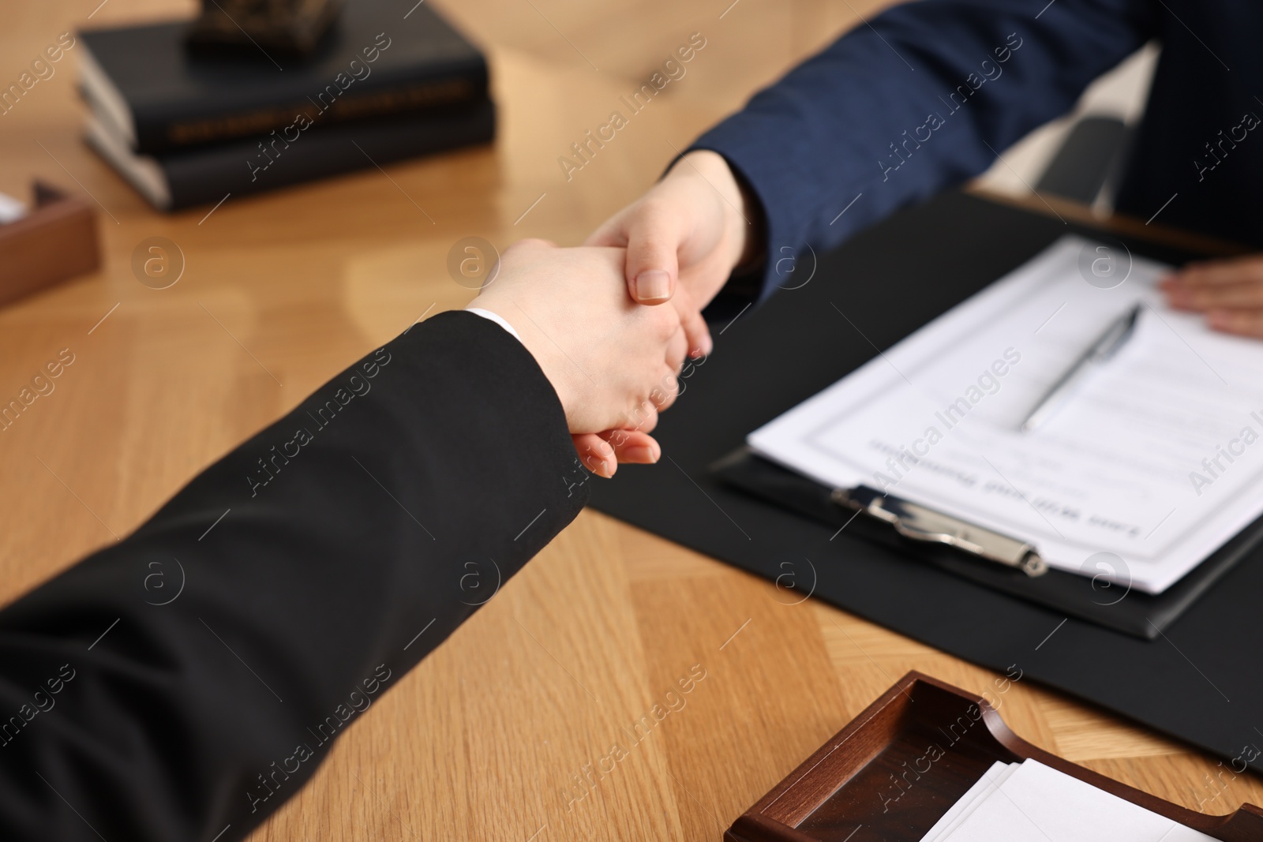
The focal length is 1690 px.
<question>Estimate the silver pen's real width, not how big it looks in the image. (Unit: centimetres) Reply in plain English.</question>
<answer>I'd put it at 0.9 cm.</answer>
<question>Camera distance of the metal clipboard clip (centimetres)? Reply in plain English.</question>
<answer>That's 75.8 cm.</answer>
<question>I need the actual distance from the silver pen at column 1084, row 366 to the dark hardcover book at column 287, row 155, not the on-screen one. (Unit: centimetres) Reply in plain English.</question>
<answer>53.0 cm or so.</answer>
